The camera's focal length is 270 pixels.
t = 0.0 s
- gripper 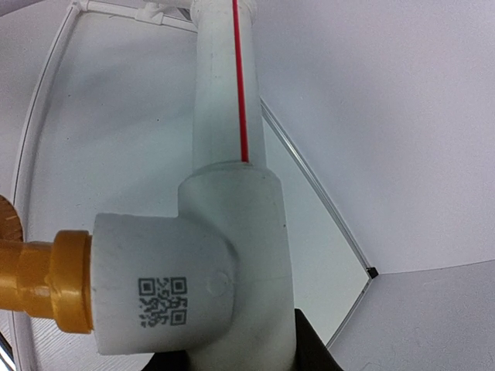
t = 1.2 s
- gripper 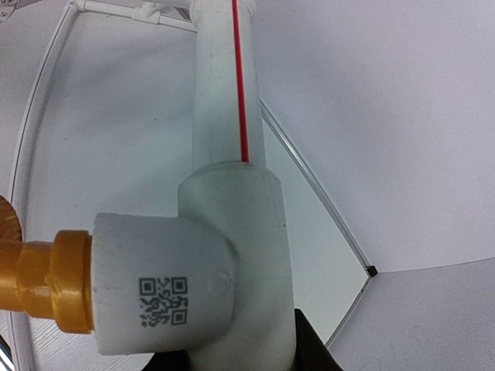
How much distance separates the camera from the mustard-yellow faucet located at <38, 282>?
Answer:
1.8 in
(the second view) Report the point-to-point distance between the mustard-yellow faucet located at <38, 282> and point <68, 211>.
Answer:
16.1 in
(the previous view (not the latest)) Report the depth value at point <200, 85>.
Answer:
3.6 in
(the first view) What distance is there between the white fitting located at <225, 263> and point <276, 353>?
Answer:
1.2 in
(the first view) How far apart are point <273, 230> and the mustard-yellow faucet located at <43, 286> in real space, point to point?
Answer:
2.4 in
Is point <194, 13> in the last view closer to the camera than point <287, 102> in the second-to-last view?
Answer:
yes
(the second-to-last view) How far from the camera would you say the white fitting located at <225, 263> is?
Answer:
2.4 in
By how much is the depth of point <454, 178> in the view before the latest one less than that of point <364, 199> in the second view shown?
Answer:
7.6 in
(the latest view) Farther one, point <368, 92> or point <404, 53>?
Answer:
point <368, 92>
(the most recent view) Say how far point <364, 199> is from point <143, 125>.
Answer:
20.8 in
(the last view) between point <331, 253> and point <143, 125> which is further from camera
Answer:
point <331, 253>
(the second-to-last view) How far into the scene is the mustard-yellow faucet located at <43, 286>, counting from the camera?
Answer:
1.8 in
